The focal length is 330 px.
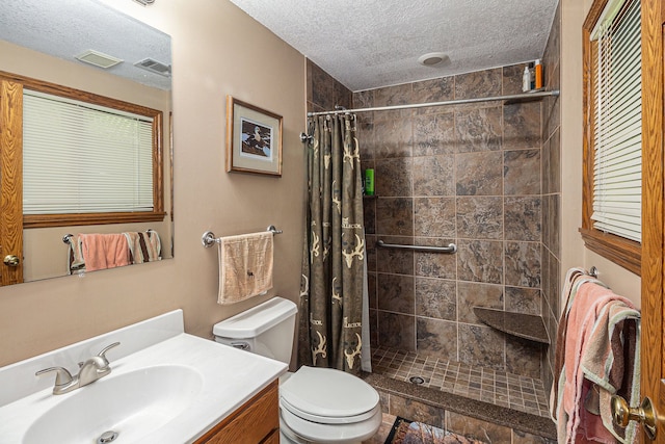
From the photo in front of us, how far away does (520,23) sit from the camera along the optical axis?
1804 mm

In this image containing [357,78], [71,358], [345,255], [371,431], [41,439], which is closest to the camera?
[41,439]

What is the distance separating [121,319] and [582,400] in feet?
4.76

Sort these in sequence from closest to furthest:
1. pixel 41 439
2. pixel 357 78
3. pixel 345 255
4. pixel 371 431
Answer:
1. pixel 41 439
2. pixel 371 431
3. pixel 345 255
4. pixel 357 78

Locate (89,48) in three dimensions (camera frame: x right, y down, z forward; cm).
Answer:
(-80, -57, 107)

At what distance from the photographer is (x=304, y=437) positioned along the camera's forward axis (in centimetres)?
137

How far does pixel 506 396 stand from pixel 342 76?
251 centimetres

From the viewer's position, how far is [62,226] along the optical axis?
101 centimetres

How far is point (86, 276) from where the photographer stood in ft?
3.53

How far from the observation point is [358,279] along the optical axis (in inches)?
81.7

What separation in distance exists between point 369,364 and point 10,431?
74.1 inches

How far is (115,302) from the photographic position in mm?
1150

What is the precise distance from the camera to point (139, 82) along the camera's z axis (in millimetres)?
1208

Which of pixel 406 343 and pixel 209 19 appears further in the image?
pixel 406 343

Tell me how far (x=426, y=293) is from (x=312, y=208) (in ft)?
4.02

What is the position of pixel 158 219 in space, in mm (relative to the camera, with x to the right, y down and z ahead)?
(-685, -8, 1288)

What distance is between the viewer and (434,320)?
8.60 ft

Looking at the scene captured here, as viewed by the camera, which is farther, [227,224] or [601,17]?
[227,224]

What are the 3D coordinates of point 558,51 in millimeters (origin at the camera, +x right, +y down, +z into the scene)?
(1114, -840, 1613)

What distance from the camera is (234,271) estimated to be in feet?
5.06

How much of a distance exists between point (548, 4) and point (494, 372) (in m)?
2.32

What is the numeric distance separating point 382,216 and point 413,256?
1.34ft

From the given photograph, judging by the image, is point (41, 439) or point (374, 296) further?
point (374, 296)
